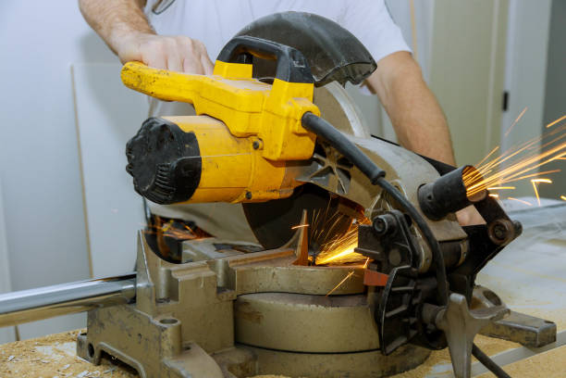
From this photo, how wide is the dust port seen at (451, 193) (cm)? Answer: I'd put it at 4.9 centimetres.
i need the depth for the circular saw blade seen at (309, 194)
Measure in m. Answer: I'd estimate 1.271 metres.
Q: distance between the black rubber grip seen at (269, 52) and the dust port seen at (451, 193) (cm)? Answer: Close to 33.2 centimetres.
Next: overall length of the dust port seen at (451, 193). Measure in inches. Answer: Probably 3.4 inches.
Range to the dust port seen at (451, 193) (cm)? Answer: I'd say 105.1 centimetres.
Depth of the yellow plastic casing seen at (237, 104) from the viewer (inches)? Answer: I'd estimate 44.7 inches.
